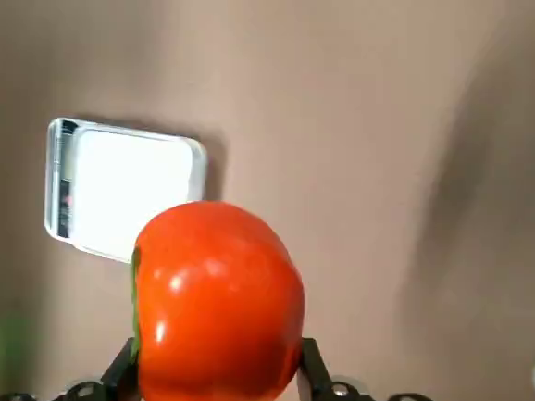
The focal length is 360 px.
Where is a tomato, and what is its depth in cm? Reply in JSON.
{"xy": [220, 292], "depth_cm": 11.9}
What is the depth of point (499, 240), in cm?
31.3
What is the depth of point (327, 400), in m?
0.101
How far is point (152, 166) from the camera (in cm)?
36.3
